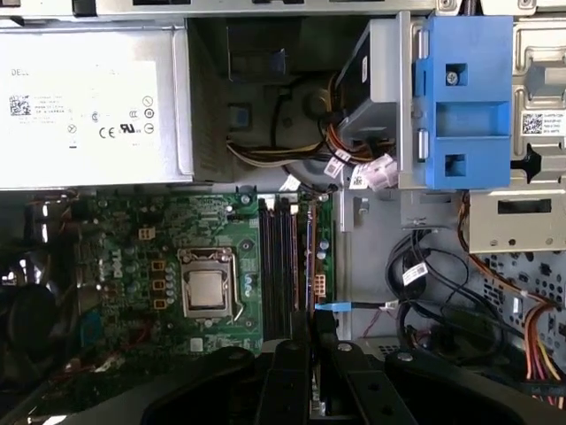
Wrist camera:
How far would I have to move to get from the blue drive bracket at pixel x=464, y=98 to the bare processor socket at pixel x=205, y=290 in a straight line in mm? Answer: 258
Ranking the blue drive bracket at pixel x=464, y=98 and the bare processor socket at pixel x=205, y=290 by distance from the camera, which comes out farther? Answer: bare processor socket
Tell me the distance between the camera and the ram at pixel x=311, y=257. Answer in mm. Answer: 318
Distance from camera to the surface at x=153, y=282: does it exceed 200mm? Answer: yes
